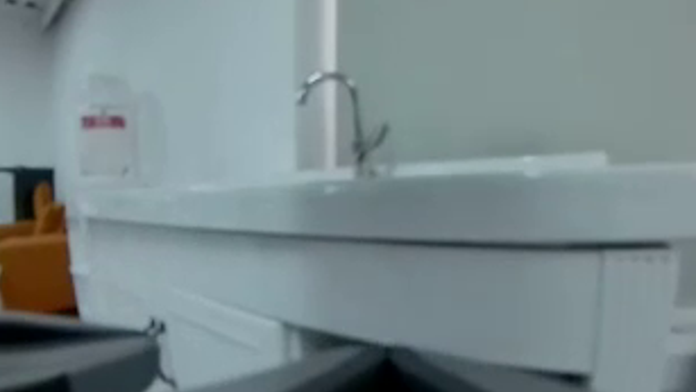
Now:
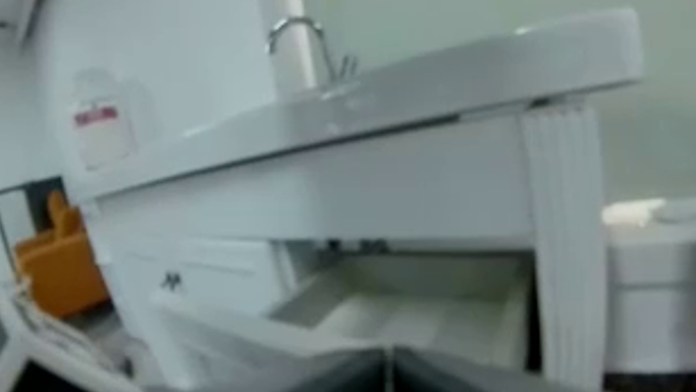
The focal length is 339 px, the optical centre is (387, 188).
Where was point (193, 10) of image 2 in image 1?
[225, 41]
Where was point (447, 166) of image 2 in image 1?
[507, 295]
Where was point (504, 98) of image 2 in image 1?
[586, 237]
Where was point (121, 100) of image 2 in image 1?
[131, 112]
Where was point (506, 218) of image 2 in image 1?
[565, 356]
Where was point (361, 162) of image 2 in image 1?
[407, 269]
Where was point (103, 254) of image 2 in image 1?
[79, 265]
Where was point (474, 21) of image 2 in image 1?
[506, 107]
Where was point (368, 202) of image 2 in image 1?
[406, 313]
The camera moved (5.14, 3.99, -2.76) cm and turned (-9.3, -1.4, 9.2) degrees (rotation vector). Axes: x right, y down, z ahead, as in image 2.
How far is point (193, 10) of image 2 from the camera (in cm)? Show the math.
Same point in image 1: (225, 41)
Lens distortion: too large to triangulate
Depth ≈ 101.5 cm
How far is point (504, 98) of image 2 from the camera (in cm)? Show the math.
Same point in image 1: (586, 237)
Lens distortion: too large to triangulate
Depth ≈ 22.2 cm
